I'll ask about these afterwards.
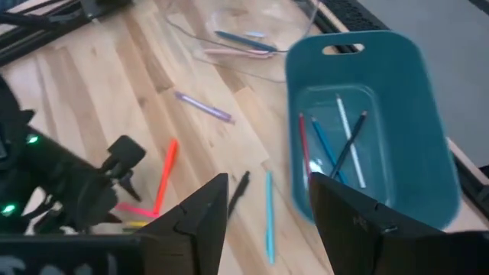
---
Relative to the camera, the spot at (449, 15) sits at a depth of 1.47 m.
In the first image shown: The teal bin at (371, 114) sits 0.43 m from the camera.
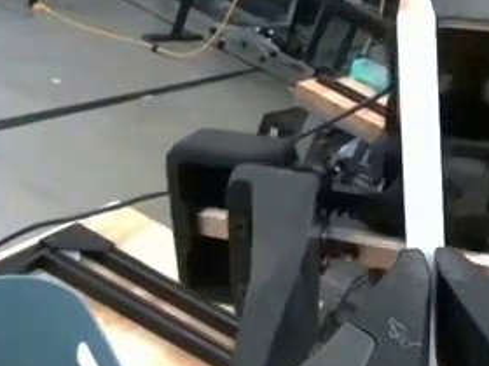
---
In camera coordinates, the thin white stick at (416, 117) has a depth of 0.09 m.
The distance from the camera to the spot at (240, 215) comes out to 0.17 m.
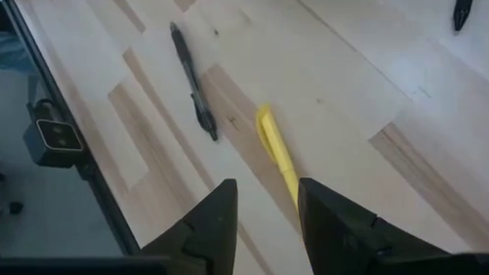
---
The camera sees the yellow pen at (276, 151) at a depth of 0.27 m.
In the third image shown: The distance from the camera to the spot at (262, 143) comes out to 0.28 m.
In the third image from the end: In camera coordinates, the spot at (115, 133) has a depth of 0.49 m.
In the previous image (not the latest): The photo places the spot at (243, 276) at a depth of 0.18 m.
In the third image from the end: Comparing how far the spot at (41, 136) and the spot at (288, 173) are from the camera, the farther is the spot at (288, 173).
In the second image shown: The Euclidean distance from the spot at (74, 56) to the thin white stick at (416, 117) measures 3.73 m.
